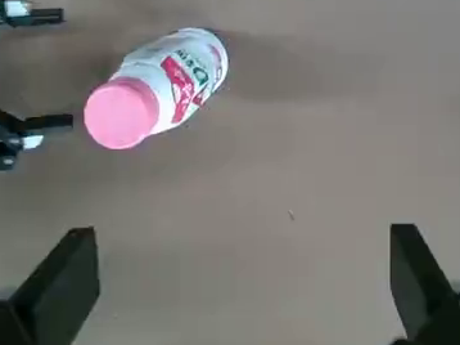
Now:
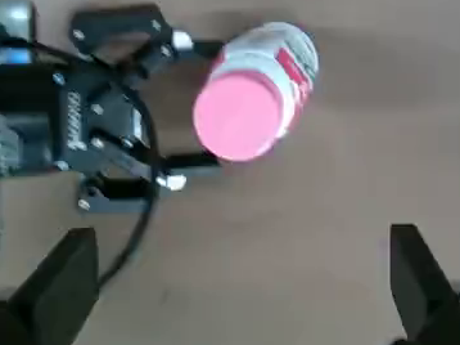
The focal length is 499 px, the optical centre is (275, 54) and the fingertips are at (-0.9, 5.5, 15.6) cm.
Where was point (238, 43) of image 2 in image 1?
[139, 51]
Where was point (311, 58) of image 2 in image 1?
[211, 60]
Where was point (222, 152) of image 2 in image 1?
[102, 142]
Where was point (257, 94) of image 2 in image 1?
[130, 99]
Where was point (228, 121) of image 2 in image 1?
[107, 119]
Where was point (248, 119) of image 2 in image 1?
[123, 118]
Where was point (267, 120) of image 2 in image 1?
[140, 120]
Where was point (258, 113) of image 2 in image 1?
[131, 115]
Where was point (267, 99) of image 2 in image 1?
[140, 103]
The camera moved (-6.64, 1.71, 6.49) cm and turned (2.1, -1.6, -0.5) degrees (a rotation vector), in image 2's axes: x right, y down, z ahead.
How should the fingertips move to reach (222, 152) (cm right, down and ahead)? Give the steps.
Match in image 1: (102, 142)
Lens distortion: small
Without the rotation = (102, 142) rotated by (-2.1, 1.6, 0.5) degrees = (115, 159)
Shift in x = 115 − 222 = -107 px
Pixels from centre = 115 − 275 = -160 px
Depth = (focal length × move right − pixels from centre × move ahead) / shift = (499 × (-6.64) − (-160) × 6.49) / (-107) = (-3313.36 − (-1038.4)) / (-107) = -2274.96 / (-107) = 21.3 cm
Right of the camera = (x − centre x) × depth / focal length = (222 − 275) × 21.3 / 499 = -2.3 cm
Down from the camera = (y − centre y) × depth / focal length = (152 − 54) × 21.3 / 499 = 4.2 cm
From the fingertips = (right, down, depth) − fingertips = (-2.3, 4.2, 21.3) − (-0.9, 5.5, 15.6) = (-1.4, -1.3, 5.7) cm
Would the fingertips close on that exact spot? no
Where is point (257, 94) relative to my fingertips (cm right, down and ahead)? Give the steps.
Match in image 1: (130, 99)
Lens distortion: small
Without the rotation = (130, 99) rotated by (-2.1, 1.6, 0.5) degrees = (144, 116)
Shift in x = 144 − 257 = -113 px
Pixels from centre = 144 − 275 = -131 px
Depth = (focal length × move right − pixels from centre × move ahead) / shift = (499 × (-6.64) − (-131) × 6.49) / (-113) = (-3313.36 − (-850.19)) / (-113) = -2463.17 / (-113) = 21.8 cm
Right of the camera = (x − centre x) × depth / focal length = (257 − 275) × 21.8 / 499 = -0.8 cm
Down from the camera = (y − centre y) × depth / focal length = (94 − 54) × 21.8 / 499 = 1.7 cm
From the fingertips = (right, down, depth) − fingertips = (-0.8, 1.7, 21.8) − (-0.9, 5.5, 15.6) = (0.1, -3.8, 6.2) cm
Would the fingertips close on that exact spot? no
